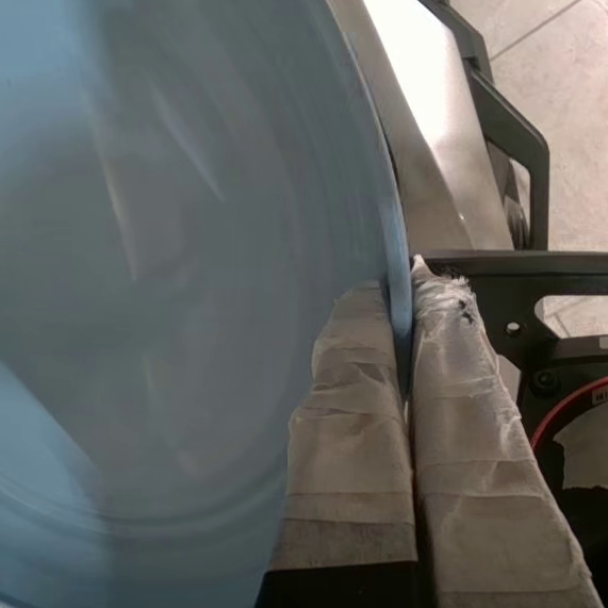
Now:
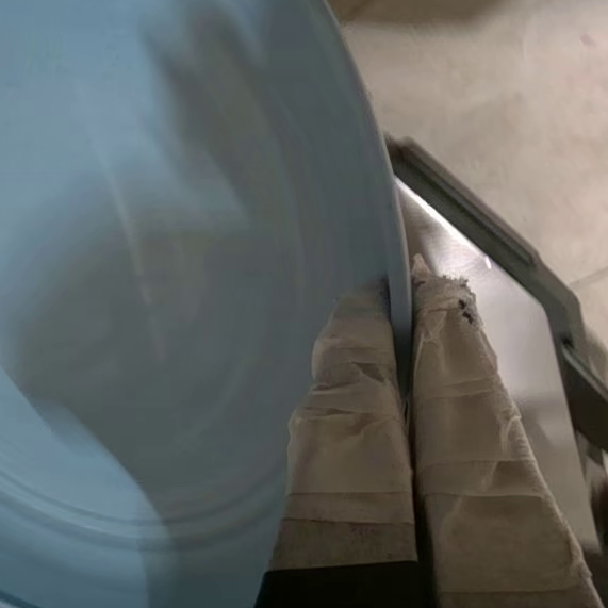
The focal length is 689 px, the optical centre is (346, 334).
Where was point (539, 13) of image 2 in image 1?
out of view
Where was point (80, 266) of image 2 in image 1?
out of view
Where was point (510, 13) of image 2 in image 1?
out of view
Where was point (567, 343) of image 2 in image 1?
[476, 68]
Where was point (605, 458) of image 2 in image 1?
[512, 164]
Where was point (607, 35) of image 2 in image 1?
out of view
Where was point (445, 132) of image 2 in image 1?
out of view
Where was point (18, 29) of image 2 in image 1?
out of view
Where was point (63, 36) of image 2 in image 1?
out of view
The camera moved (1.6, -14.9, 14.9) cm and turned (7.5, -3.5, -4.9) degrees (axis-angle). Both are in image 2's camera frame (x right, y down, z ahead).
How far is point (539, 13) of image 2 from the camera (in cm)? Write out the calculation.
In image 1: out of view, so can't triangulate
Depth by eye ≈ 58.8 cm
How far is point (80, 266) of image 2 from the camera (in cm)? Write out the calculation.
In image 1: out of view, so can't triangulate
Depth by eye ≈ 18.3 cm
